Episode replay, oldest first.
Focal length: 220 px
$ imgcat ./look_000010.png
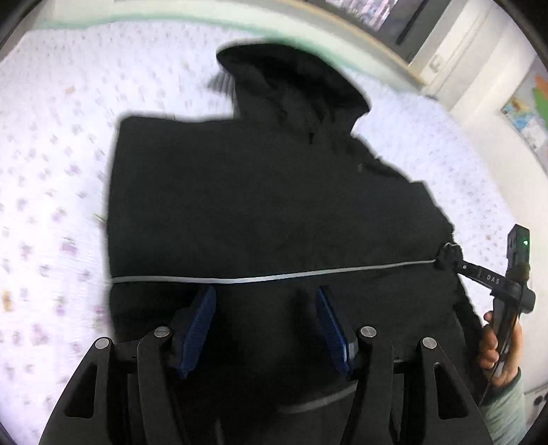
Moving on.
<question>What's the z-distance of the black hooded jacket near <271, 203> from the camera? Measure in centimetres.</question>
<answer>16.7 cm</answer>
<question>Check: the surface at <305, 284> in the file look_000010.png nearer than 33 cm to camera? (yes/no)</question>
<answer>yes</answer>
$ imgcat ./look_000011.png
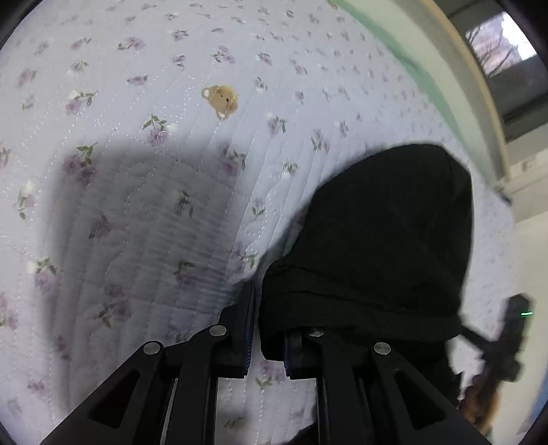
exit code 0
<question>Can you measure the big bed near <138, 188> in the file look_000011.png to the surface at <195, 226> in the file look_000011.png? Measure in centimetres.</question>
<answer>3.2 cm</answer>
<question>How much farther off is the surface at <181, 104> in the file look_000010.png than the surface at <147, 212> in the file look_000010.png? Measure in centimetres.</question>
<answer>11.4 cm</answer>
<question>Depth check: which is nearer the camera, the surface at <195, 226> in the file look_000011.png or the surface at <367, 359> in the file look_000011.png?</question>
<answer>the surface at <367, 359> in the file look_000011.png</answer>
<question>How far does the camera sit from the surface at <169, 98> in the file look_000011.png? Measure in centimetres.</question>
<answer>8.5 cm</answer>
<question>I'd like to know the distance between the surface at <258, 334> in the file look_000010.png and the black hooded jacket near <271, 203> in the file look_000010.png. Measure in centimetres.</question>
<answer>9.6 cm</answer>
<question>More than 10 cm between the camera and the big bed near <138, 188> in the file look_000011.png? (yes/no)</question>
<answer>no</answer>
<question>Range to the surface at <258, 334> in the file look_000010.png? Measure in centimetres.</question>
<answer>11.9 cm</answer>
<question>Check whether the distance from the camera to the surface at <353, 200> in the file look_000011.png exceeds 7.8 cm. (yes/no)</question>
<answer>yes</answer>
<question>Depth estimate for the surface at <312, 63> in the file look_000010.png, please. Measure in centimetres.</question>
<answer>27.4 cm</answer>
